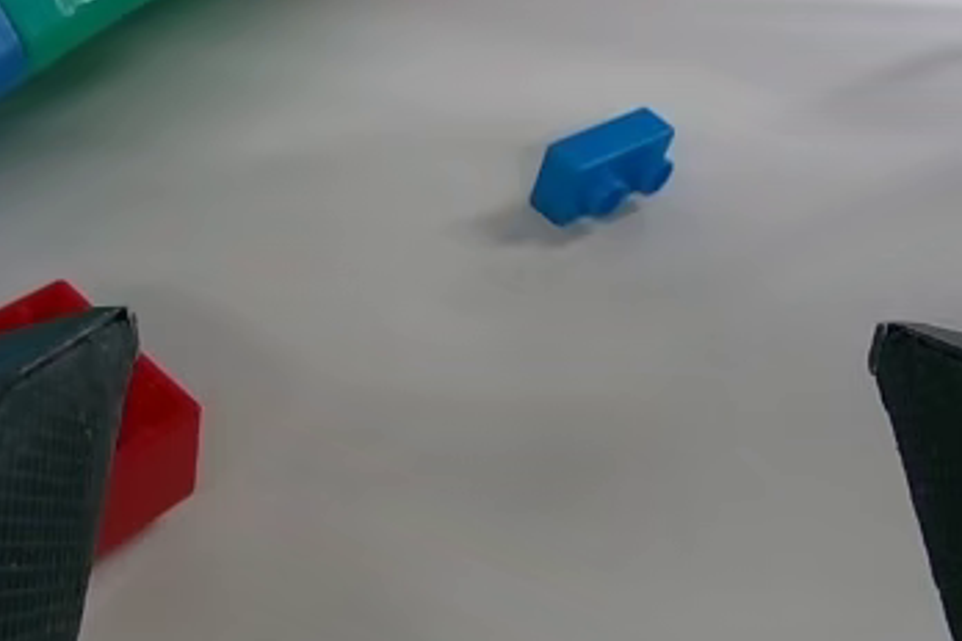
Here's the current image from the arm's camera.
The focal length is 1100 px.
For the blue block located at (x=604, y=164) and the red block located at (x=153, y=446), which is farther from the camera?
The blue block
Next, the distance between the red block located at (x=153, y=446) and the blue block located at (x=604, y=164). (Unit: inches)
4.5 in
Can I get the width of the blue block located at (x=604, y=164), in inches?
0.7 in
